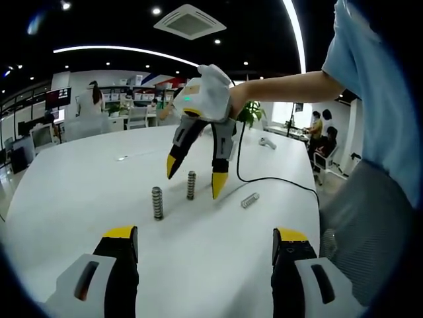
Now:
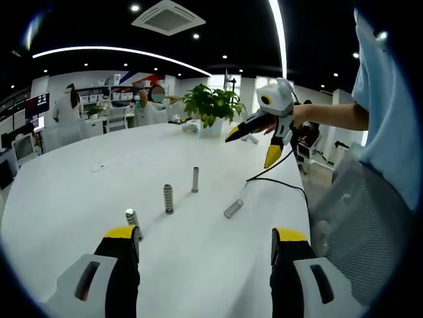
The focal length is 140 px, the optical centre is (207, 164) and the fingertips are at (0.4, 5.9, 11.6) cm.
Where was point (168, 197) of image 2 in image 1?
[191, 183]
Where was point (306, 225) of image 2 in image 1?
[316, 225]
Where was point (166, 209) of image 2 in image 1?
[187, 195]
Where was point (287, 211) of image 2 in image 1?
[298, 211]
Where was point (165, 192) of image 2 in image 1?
[189, 178]
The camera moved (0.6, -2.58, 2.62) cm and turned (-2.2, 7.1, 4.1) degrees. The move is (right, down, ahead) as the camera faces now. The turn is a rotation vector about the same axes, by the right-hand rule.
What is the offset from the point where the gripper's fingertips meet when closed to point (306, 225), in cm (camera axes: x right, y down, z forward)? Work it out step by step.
Match in image 1: (316, 225)
Lens distortion: too large to triangulate
Estimated depth ~ 21.3 cm
Right of the camera ~ 20.4 cm
Down from the camera ~ 12.7 cm
From the fingertips = (right, down, depth) - fingertips = (20.4, 12.7, 21.3) - (0.4, 5.9, 11.6) = (20.0, 6.8, 9.7) cm
Would the fingertips close on that exact spot? no
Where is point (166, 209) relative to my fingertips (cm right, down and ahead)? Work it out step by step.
Match in image 1: (187, 195)
Lens distortion: too large to triangulate
Estimated depth ~ 23.4 cm
Right of the camera ~ -7.4 cm
Down from the camera ~ 8.1 cm
From the fingertips = (right, down, depth) - fingertips = (-7.4, 8.1, 23.4) - (0.4, 5.9, 11.6) = (-7.8, 2.2, 11.8) cm
Would the fingertips close on that exact spot? no
